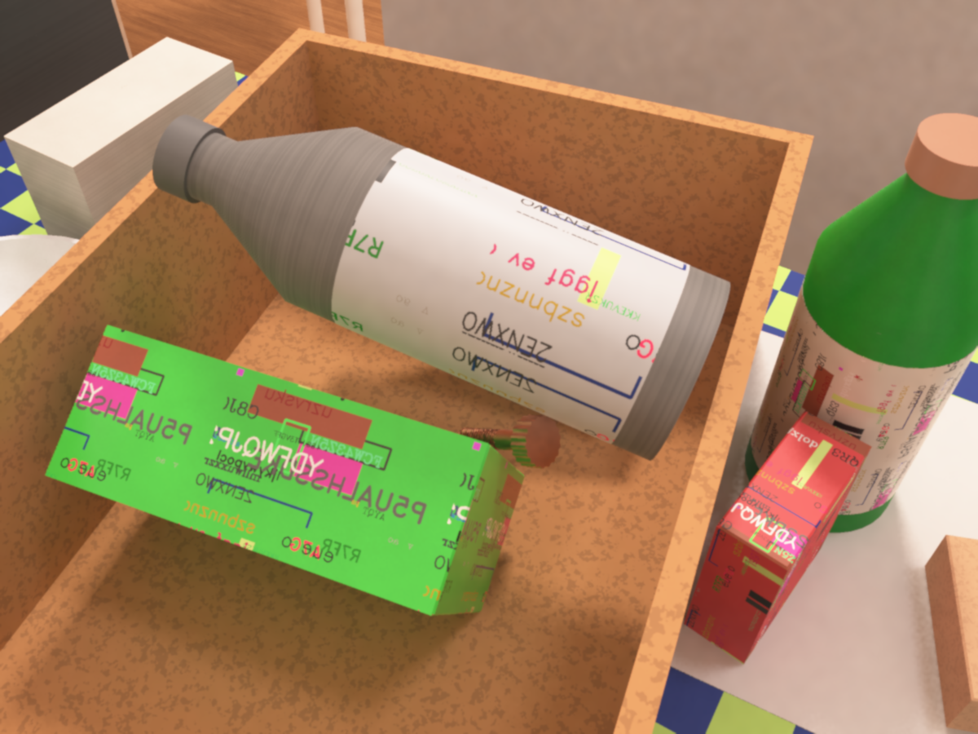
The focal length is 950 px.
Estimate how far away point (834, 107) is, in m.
0.777
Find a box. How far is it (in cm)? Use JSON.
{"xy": [291, 473], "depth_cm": 33.4}
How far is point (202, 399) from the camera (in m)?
0.346
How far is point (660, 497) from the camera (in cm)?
43.3
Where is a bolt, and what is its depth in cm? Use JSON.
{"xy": [523, 439], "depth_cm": 33.7}
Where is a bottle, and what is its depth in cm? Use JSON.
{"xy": [885, 318], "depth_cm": 33.1}
